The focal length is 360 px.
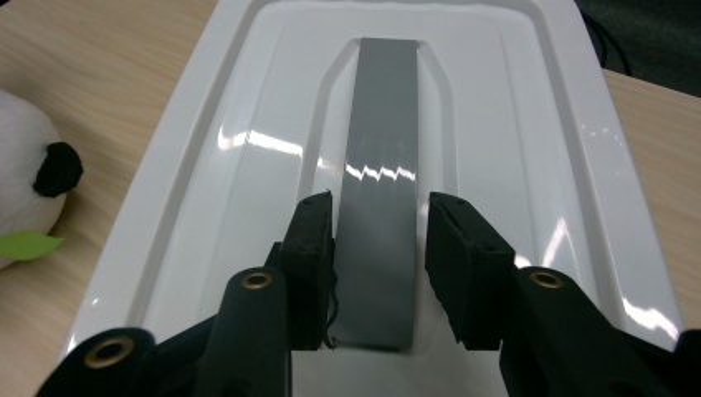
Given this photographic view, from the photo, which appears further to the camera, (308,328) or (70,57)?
(70,57)

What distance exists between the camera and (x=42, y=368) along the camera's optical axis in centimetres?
22.3

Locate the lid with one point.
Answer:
(529, 124)

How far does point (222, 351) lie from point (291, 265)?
0.083 feet

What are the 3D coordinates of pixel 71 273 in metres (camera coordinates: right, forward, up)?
(-0.196, 0.251, -0.053)

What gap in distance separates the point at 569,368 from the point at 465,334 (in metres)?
0.03

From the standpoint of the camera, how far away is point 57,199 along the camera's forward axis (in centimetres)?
24.3

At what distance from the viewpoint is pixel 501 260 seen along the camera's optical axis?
0.07 metres

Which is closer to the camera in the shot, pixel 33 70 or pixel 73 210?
pixel 73 210

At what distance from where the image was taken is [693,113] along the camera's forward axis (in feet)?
0.96

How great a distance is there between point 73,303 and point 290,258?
0.811ft

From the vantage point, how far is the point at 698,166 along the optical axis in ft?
0.89

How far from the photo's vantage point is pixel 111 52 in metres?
0.36

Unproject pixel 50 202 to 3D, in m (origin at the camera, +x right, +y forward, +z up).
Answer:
(-0.200, 0.238, -0.003)

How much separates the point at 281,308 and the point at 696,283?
29.0 cm

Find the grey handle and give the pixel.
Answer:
[381,199]

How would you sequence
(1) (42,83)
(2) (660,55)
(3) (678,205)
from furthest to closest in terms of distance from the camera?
1. (2) (660,55)
2. (1) (42,83)
3. (3) (678,205)

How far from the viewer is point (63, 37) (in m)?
0.37

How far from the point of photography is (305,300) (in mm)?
77
